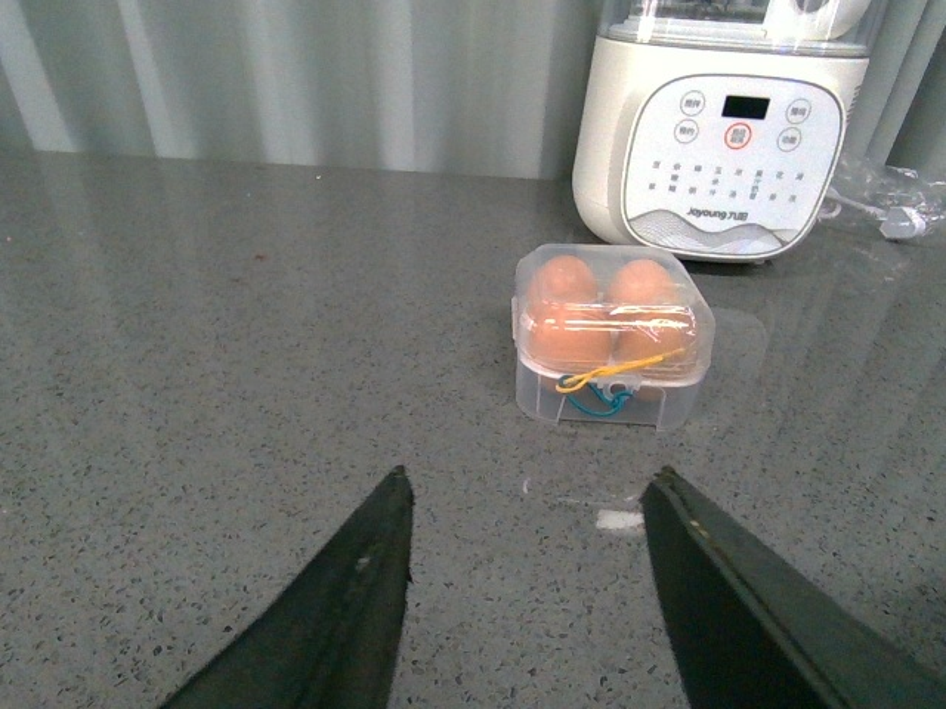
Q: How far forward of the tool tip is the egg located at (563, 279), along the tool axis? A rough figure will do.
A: 231 mm
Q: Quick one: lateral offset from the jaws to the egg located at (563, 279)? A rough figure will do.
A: Right by 43 mm
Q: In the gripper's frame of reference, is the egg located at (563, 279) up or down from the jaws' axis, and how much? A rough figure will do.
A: Down by 55 mm
